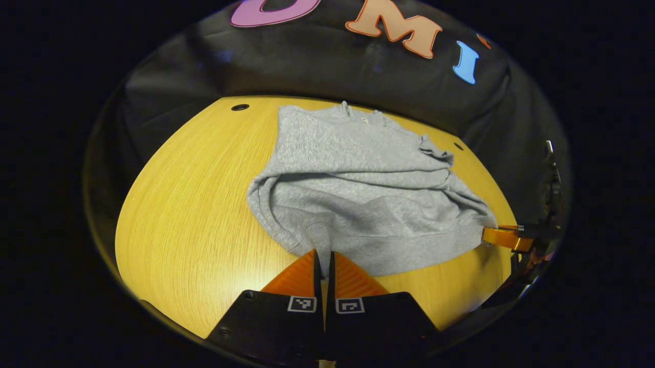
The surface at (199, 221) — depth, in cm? About 13.2 cm.
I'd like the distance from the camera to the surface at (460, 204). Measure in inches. About 7.5 in.
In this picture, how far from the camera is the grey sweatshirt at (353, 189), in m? About 0.180 m.
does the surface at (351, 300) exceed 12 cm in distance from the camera No.
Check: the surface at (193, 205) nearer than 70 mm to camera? No.
